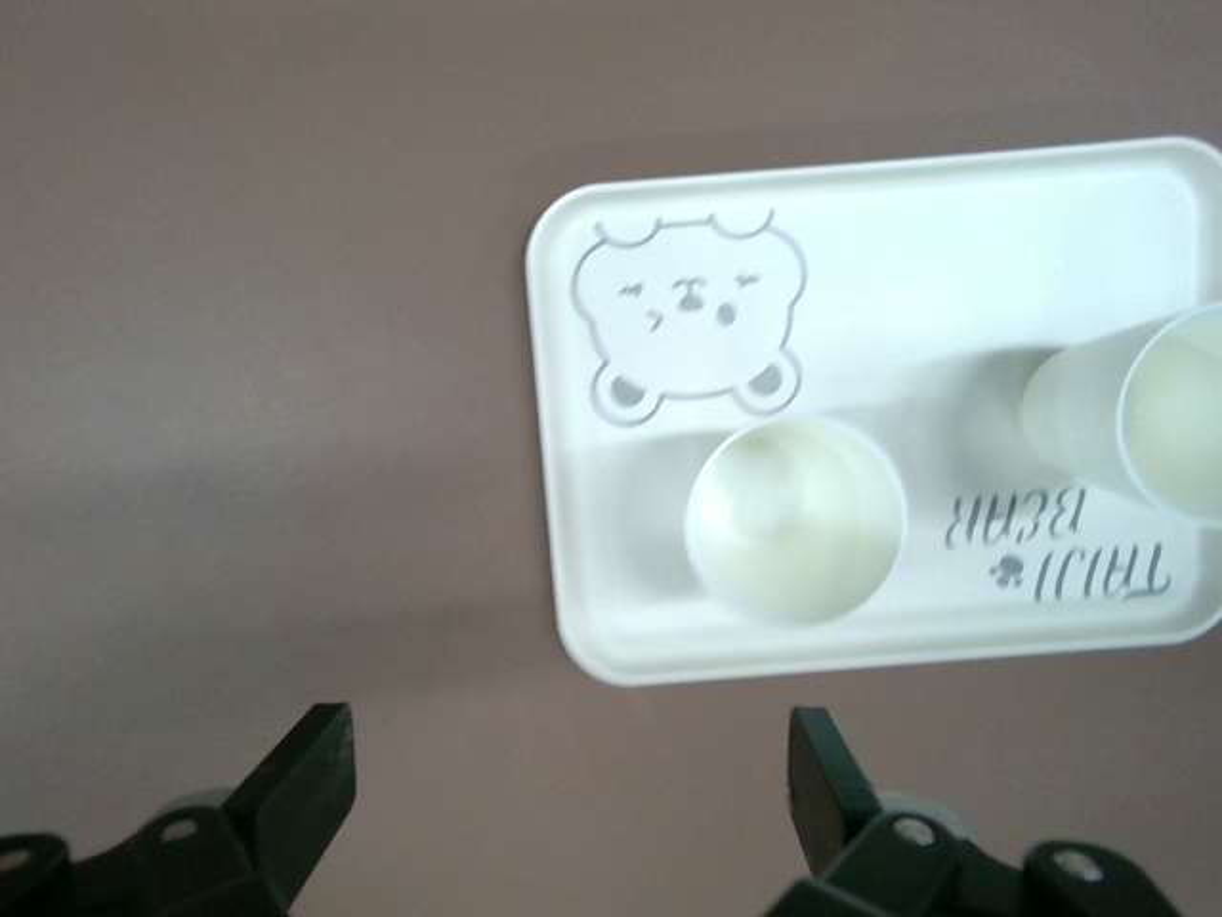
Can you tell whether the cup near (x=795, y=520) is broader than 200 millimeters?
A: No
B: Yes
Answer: A: No
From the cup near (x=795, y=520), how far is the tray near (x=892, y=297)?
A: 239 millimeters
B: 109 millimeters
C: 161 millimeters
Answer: B: 109 millimeters
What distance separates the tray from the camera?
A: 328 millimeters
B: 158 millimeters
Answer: A: 328 millimeters
